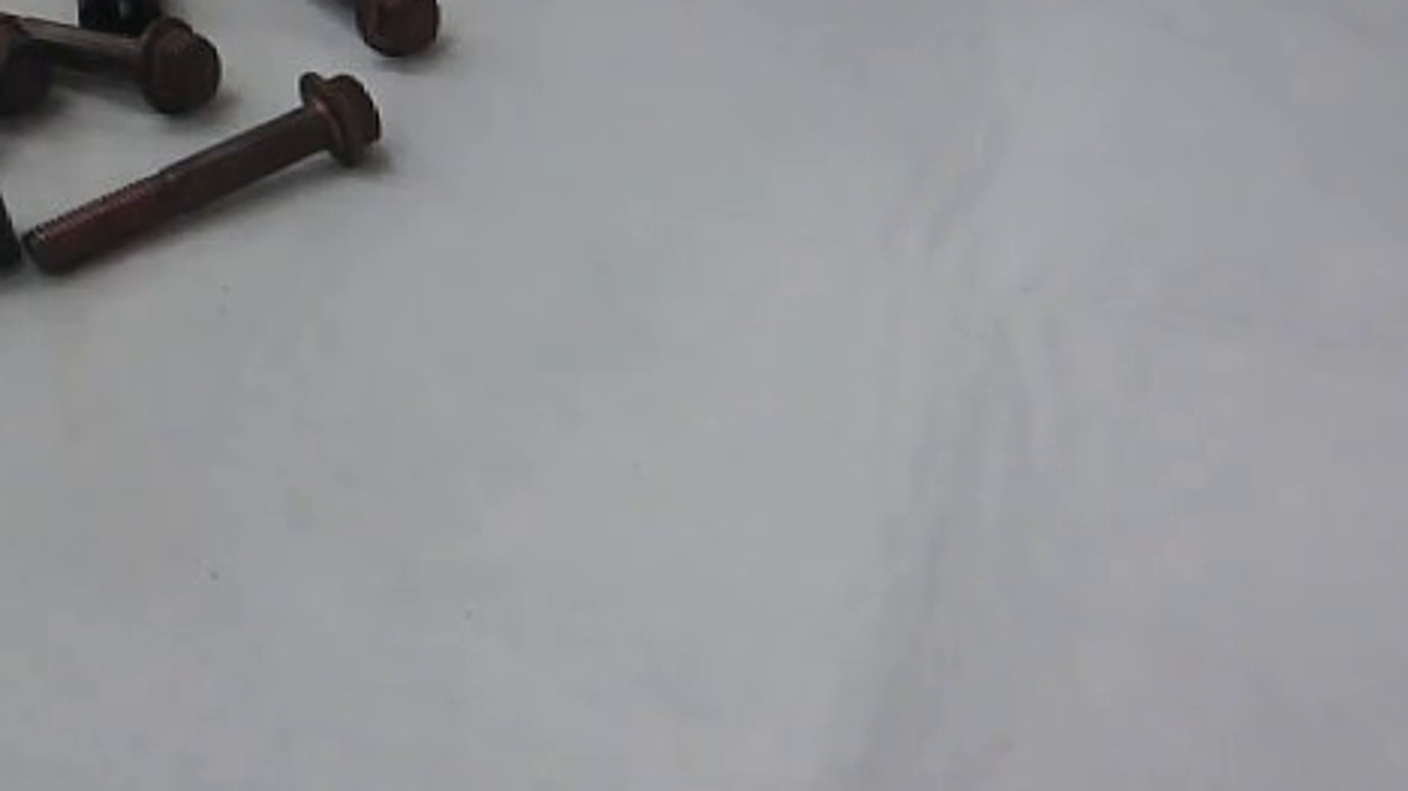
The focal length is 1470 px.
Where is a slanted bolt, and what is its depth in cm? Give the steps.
Position in the image: (206, 172)
Edge pixels: (39, 266), (370, 101)
Apparent span = sqrt((370 - 39)^2 + (266 - 101)^2) = 370 px
Actual span ≈ 7.4 cm
Distance from the camera = focal length * actual span / apparent span = 1470 * 7.4 / 370 = 29.4 cm
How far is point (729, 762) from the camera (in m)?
0.237
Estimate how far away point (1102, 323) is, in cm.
31.5
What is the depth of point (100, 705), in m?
0.232
